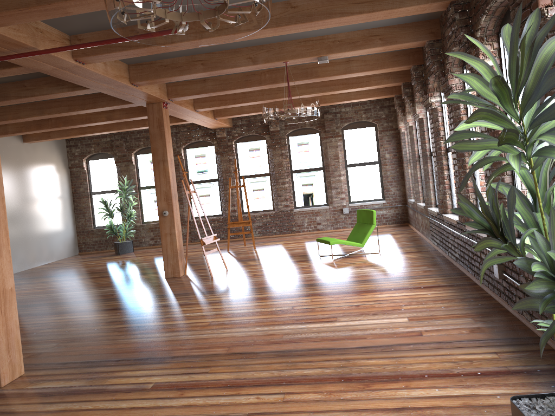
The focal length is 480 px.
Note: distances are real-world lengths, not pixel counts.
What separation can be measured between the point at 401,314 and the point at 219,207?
904 centimetres

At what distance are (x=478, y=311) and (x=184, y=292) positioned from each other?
4.12 m

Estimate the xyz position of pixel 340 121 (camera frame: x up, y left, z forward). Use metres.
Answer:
(1.71, -1.67, 12.70)

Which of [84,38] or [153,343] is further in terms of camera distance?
[84,38]

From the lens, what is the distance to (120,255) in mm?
12543

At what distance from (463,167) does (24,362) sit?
547 centimetres

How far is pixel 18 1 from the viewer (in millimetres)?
3947

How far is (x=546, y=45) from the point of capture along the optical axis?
1926 millimetres

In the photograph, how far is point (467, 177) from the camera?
216 cm

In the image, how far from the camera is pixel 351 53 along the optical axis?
21.6 ft

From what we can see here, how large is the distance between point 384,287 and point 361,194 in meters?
6.89

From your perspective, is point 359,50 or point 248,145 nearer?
point 359,50

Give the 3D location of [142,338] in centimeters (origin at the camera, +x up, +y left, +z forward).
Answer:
(-160, 142, 503)

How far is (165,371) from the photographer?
403cm

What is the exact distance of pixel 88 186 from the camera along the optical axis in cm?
1393

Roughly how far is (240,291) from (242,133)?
6.94 m

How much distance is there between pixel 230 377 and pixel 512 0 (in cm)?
359

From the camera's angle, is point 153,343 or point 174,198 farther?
point 174,198

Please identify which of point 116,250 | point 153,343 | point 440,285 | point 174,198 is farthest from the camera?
point 116,250

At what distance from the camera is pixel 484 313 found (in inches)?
184

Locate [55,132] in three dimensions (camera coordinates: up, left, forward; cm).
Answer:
(132, 548, 1185)

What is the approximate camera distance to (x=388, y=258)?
8.12 m

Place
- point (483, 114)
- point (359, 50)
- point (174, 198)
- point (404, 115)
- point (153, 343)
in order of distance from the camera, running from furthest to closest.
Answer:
point (404, 115), point (174, 198), point (359, 50), point (153, 343), point (483, 114)
